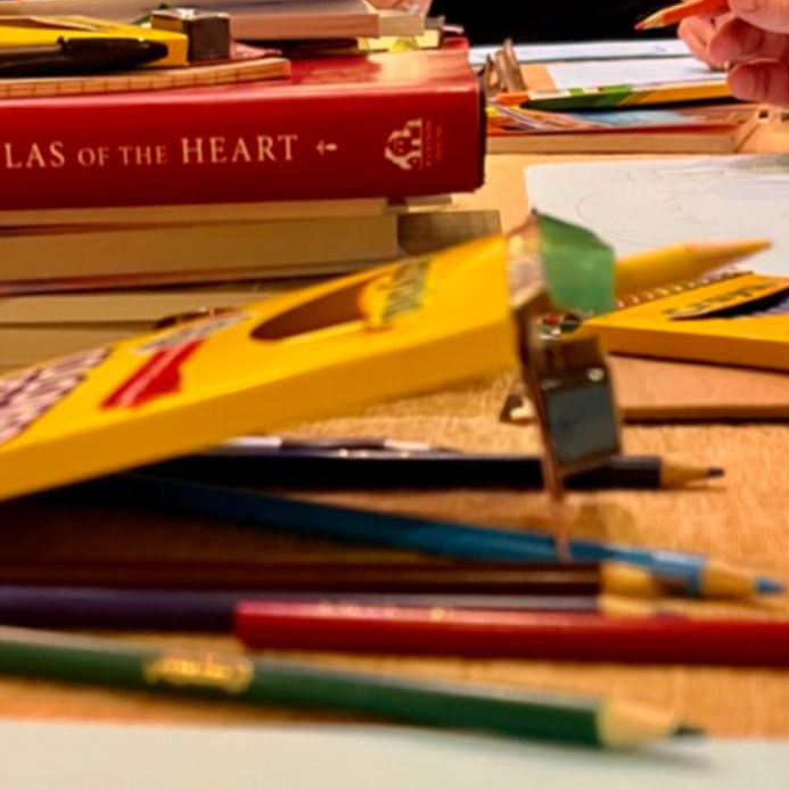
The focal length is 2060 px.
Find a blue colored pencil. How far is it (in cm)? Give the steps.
Pixel: (435, 533)
Edges: (103, 486), (785, 591)
Size in the image = sqrt((785 - 103)^2 + (591 - 486)^2) = 690 px
True size: about 13.2 cm
Distance from the camera = focal length * true size / size in the image = 2060 * 13.2 / 690 = 39.4 cm
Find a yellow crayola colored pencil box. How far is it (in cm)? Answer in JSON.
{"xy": [99, 413], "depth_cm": 37.8}
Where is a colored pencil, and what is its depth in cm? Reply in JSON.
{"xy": [183, 670], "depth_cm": 35.1}
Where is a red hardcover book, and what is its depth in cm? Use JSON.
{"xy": [74, 154], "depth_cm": 50.0}
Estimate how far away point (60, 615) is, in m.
0.37
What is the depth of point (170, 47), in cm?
56.2
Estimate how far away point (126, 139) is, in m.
0.50
